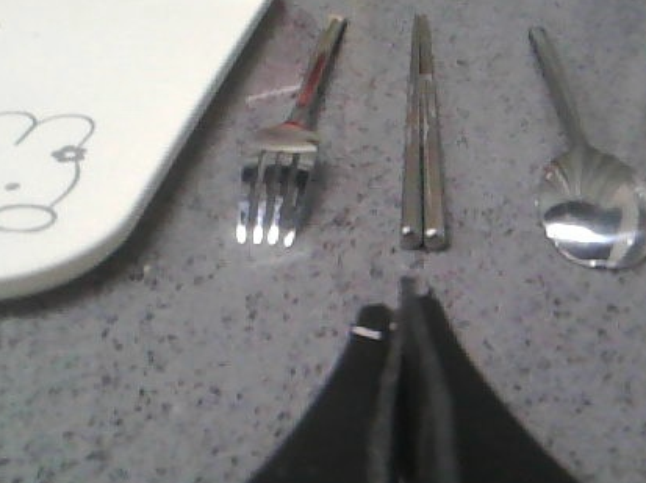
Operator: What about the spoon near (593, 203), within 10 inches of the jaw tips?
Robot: yes
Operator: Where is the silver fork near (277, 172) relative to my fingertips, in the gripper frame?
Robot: 1.6 inches to the left, 1.0 inches down, 5.3 inches forward
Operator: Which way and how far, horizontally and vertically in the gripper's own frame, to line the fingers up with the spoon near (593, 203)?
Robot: 2.5 inches to the right, 1.4 inches down
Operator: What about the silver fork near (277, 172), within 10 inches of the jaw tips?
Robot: yes
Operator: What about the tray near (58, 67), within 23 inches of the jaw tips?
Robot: yes
